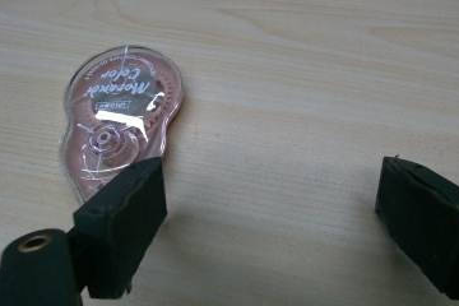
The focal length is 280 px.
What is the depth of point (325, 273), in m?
0.096
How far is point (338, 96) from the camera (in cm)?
13.4
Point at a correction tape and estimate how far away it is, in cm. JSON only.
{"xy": [123, 98], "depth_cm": 11.7}
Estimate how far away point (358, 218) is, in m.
0.105
